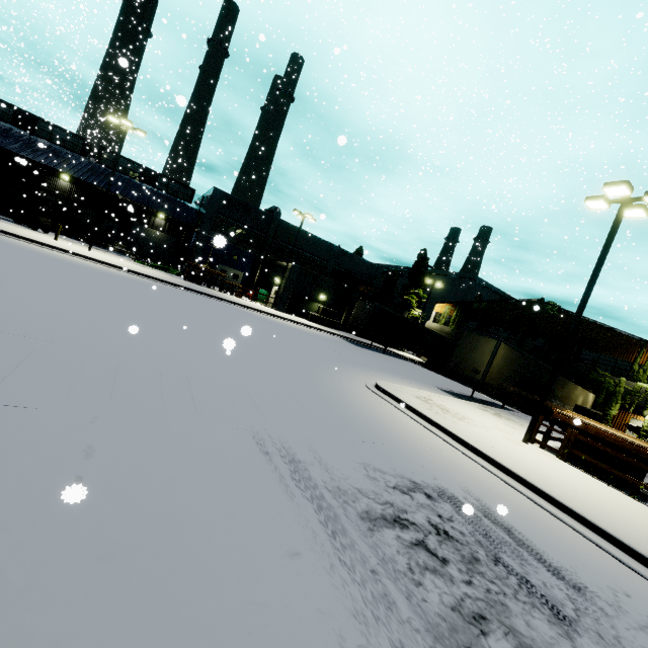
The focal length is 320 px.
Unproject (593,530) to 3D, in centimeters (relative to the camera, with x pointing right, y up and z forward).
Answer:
(575, -439, 691)

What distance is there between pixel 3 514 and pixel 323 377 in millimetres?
10069

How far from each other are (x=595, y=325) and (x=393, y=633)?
33523mm

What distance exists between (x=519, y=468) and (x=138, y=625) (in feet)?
31.5

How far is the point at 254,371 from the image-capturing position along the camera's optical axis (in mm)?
10000

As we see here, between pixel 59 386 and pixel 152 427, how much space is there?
1.73 metres

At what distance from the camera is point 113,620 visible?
238 centimetres

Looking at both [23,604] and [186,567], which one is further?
[186,567]

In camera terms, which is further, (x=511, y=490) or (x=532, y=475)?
(x=532, y=475)

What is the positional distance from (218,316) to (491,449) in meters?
14.1

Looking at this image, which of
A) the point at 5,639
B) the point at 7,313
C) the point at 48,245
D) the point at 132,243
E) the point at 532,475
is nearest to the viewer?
the point at 5,639

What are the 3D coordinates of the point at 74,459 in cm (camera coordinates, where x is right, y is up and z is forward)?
(-291, -158, 378)

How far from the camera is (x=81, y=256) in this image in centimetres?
2081

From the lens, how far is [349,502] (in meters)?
4.93

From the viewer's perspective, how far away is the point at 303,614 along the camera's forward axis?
116 inches

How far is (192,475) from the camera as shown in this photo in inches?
167

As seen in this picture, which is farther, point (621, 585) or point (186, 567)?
point (621, 585)

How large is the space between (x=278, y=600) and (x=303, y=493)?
1.75m

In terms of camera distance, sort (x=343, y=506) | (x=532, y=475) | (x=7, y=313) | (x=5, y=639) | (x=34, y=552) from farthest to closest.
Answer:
1. (x=532, y=475)
2. (x=7, y=313)
3. (x=343, y=506)
4. (x=34, y=552)
5. (x=5, y=639)

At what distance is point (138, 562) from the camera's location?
2859 mm

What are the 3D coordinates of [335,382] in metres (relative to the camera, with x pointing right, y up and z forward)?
(0.45, -2.23, 12.41)

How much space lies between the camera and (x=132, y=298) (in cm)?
1428

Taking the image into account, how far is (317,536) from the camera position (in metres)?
3.96
